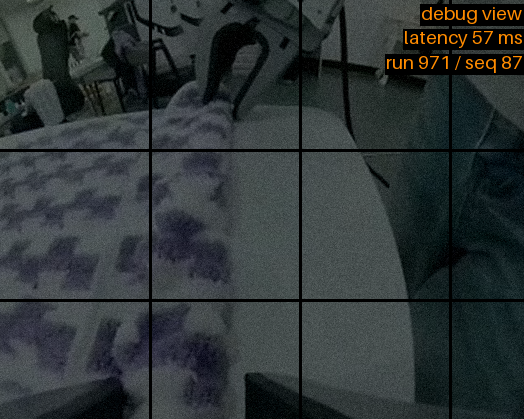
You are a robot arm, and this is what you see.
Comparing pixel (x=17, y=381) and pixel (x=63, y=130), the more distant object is pixel (x=63, y=130).
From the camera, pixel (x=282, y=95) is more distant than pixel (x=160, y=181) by 235.5 centimetres.
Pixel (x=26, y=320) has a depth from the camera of 9.6 centimetres.
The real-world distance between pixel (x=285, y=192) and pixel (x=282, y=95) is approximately 260.5 centimetres.
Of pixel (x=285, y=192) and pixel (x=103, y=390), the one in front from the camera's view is pixel (x=103, y=390).
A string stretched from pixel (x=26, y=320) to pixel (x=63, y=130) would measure 31.2 centimetres.
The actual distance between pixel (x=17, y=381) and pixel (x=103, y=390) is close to 8.5 centimetres.
